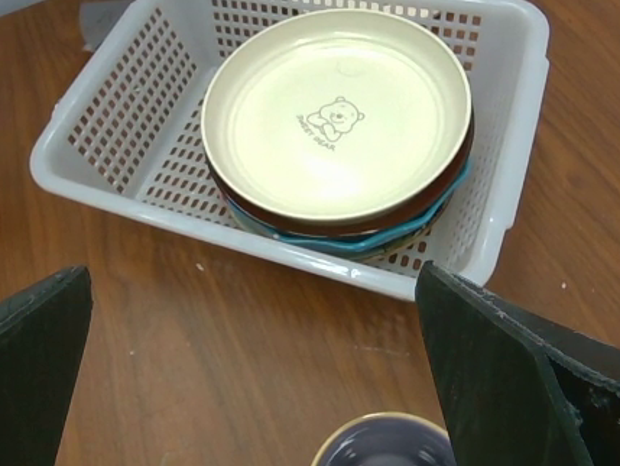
- Teleop check — nudging the hand 30 inches forward, would it still be short of the white plastic bin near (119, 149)?
A: Yes
B: No
- B
- How far must the arm move sideways so the gripper is aligned with the white plastic bin?
A: left: 4.8 inches
B: right: 4.8 inches
- A
